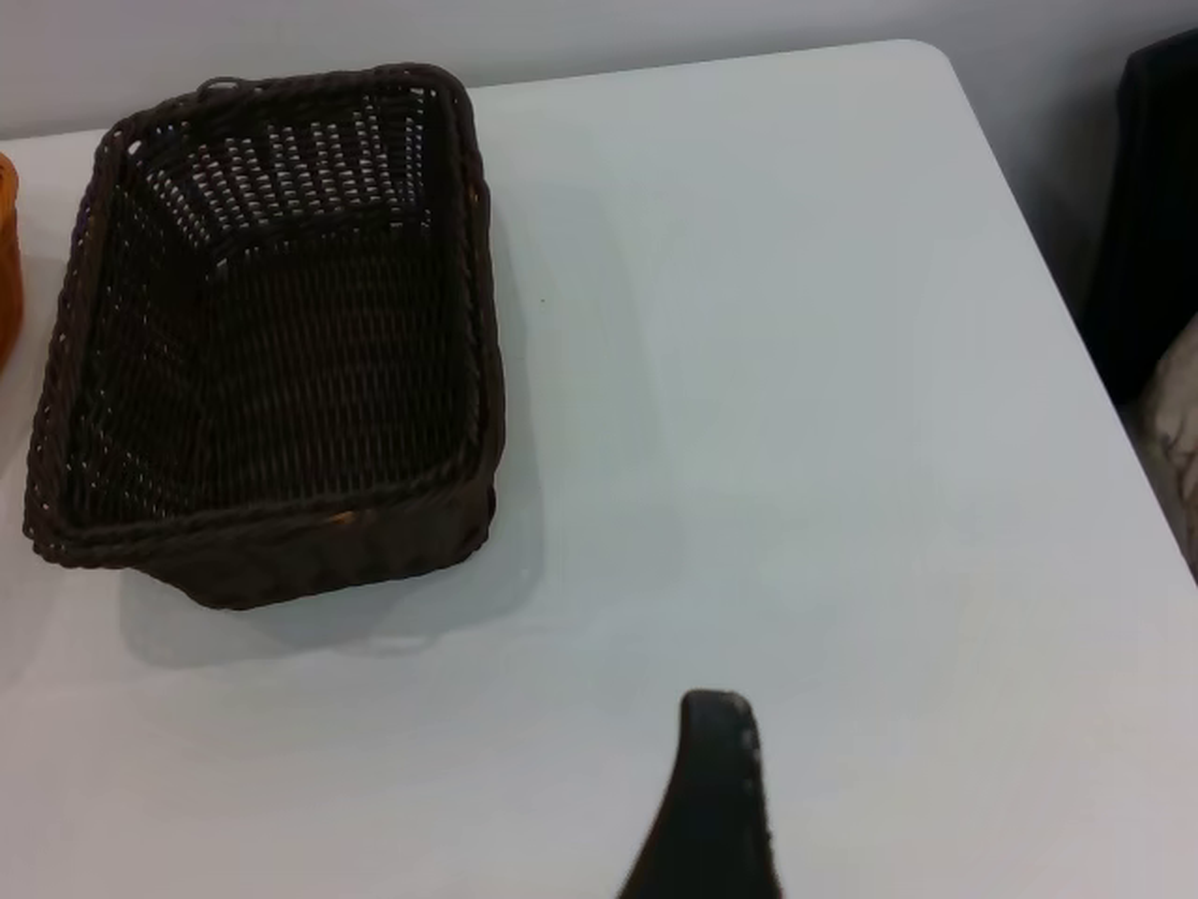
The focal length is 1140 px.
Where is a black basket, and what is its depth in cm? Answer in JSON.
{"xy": [274, 326], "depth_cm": 61.1}
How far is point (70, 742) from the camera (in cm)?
49.5
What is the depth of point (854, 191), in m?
0.646
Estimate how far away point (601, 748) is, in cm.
48.0
